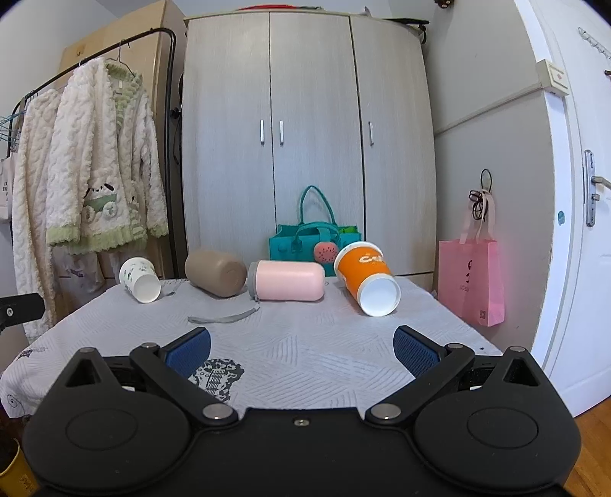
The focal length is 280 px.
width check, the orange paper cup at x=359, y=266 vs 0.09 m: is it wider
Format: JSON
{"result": false}
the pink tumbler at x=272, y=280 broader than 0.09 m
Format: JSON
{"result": false}
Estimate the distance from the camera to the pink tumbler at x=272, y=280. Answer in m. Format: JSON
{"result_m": 0.425}
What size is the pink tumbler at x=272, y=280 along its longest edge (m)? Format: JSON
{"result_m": 0.117}
